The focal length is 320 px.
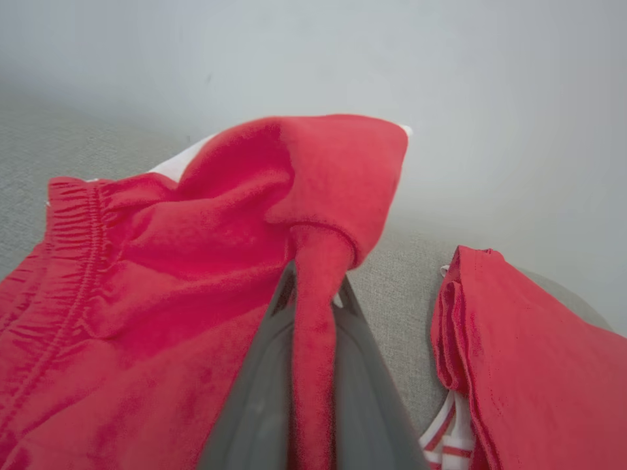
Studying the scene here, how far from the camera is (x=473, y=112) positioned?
366 millimetres

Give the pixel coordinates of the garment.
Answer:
[124, 294]

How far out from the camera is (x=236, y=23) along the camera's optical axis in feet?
1.217

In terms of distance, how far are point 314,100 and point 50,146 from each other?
271 millimetres

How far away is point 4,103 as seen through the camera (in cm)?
27.1

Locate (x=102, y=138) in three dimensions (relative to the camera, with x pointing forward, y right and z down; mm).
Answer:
(273, -174, -80)

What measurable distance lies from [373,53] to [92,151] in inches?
11.38

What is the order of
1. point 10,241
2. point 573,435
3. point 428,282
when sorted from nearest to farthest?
point 573,435, point 10,241, point 428,282

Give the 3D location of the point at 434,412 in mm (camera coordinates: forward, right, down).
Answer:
(165, 66, 98)

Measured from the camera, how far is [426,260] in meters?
0.261

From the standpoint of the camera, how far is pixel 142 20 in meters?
0.391

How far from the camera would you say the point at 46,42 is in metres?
0.432

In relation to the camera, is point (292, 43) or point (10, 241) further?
point (292, 43)

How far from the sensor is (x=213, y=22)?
1.229 ft

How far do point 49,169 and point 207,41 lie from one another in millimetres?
248

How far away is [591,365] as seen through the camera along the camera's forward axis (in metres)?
0.175

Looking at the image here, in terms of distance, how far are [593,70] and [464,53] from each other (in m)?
0.129
